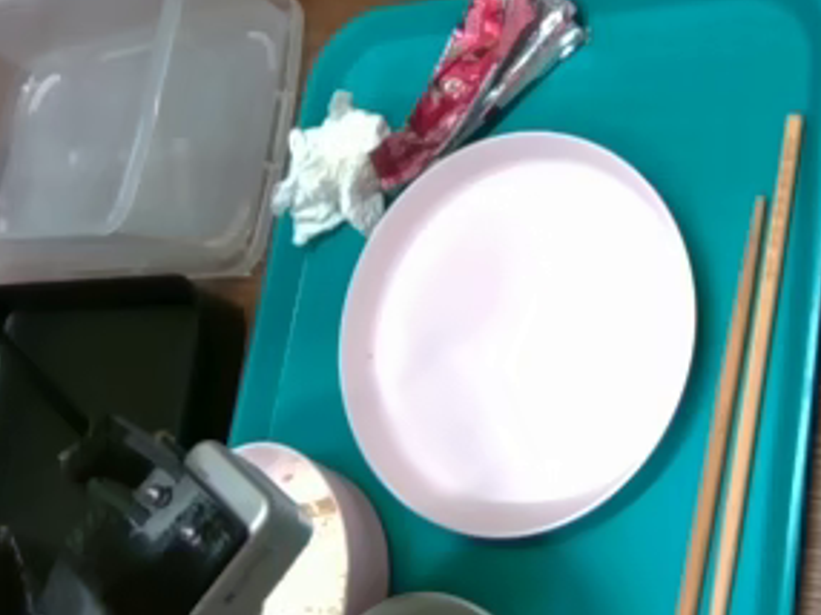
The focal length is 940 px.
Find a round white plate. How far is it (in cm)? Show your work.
Location: (521, 297)
Endpoints: (516, 136), (516, 535)
Size in pixels = 535 - 136 = 399 px
Actual size ≈ 18.3 cm
Distance from the camera = focal length * actual size / size in pixels = 940 * 18.3 / 399 = 43.1 cm
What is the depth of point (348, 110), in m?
0.504
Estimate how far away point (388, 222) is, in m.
0.478
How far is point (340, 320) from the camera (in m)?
0.508
